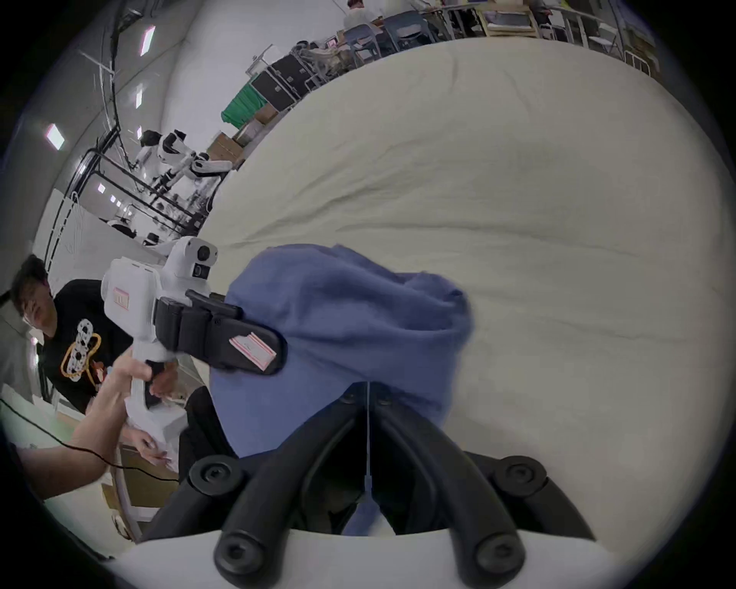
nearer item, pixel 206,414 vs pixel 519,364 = Pixel 519,364
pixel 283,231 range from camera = 33.4cm
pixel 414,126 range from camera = 27.4cm
